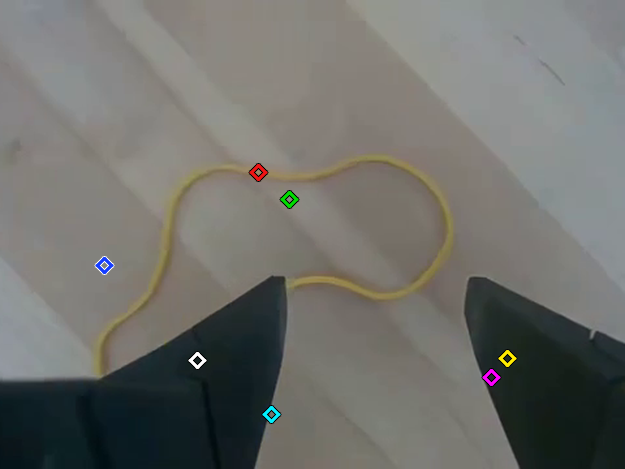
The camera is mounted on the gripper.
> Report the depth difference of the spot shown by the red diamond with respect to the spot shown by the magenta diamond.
By about 4.8 cm.
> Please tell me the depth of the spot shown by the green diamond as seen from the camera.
I'd estimate 13.9 cm.
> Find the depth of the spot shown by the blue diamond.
Approximately 14.5 cm.
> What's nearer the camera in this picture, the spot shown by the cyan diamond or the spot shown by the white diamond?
That's the spot shown by the white diamond.
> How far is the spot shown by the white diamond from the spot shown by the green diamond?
Looks like 8.0 cm.
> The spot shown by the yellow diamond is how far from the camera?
8.4 cm, roughly.
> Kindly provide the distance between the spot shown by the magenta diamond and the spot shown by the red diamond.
Around 9.1 cm.
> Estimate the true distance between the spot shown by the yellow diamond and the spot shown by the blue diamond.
Roughly 12.7 cm.
